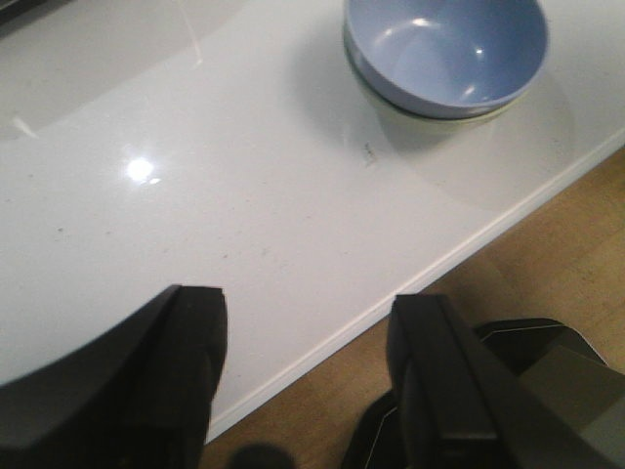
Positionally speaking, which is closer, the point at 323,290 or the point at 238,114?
the point at 323,290

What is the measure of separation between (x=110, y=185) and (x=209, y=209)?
0.078 m

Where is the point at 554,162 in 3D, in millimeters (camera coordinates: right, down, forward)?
(174, -36, 350)

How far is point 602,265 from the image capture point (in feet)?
3.403

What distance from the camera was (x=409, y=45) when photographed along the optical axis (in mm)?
360

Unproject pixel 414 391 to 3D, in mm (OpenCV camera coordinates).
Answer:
(19, 33, 88)

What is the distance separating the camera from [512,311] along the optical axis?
1016 millimetres

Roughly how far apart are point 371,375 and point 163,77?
34.18 inches

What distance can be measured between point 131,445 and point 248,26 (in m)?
0.377

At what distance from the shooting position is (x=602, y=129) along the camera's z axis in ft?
1.167

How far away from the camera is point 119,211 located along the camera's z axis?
13.93 inches

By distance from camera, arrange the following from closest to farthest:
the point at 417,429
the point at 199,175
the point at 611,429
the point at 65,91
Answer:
the point at 417,429 → the point at 199,175 → the point at 65,91 → the point at 611,429

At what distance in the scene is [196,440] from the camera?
0.084 metres

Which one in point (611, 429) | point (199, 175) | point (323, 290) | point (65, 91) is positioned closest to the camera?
point (323, 290)

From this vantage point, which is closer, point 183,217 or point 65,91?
point 183,217

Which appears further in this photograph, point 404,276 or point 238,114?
point 238,114

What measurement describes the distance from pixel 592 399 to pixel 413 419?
69.8 cm

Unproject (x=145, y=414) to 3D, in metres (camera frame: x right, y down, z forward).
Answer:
(-0.026, 0.032, 0.076)

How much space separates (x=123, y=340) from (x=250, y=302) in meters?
0.247

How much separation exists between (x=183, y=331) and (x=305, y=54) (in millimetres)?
330

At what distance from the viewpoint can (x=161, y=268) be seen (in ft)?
1.113

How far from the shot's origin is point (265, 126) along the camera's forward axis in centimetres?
37.0

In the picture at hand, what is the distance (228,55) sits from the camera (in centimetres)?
39.2
